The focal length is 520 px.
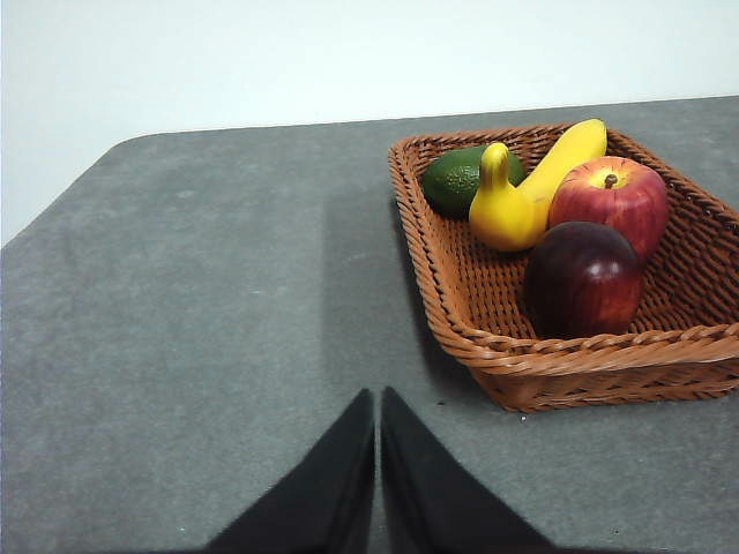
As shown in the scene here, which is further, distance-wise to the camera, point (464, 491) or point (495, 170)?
point (495, 170)

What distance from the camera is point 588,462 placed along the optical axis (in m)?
0.244

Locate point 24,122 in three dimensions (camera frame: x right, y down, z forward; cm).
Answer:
(-44.6, -19.6, 66.4)

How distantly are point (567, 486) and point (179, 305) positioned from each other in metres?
0.265

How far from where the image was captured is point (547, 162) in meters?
0.395

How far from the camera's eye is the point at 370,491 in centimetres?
10.7

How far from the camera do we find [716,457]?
243 mm

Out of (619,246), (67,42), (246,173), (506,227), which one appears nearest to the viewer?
(619,246)

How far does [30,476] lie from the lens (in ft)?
0.816

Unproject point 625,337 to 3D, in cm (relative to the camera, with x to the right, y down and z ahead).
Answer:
(10.3, 2.5, 22.0)

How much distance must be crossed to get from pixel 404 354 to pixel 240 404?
0.096 meters

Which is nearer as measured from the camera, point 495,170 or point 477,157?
point 495,170

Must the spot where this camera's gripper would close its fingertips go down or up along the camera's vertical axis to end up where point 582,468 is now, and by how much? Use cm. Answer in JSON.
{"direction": "down", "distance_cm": 5.8}

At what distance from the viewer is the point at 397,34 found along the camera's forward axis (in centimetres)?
64.5

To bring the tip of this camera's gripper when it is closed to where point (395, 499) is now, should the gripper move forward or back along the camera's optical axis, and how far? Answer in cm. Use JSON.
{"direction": "back", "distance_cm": 2.6}

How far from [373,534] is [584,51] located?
66.0 centimetres

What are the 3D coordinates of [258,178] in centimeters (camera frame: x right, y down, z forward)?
(-12.7, -10.5, 55.2)

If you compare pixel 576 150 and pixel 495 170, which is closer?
pixel 495 170

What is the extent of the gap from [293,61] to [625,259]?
1.697 ft

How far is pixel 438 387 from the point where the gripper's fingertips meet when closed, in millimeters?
170

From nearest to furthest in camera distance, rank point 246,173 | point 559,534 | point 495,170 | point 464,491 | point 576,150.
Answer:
1. point 464,491
2. point 559,534
3. point 495,170
4. point 576,150
5. point 246,173

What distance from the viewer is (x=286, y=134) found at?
0.671m

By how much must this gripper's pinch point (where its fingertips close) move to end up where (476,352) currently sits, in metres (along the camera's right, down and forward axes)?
(0.040, 0.002, 0.095)

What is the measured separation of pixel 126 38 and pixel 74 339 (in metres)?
0.447

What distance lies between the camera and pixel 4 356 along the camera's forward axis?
0.322 metres

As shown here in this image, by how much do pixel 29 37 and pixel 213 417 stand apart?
58.6cm

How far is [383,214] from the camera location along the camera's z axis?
46.7 cm
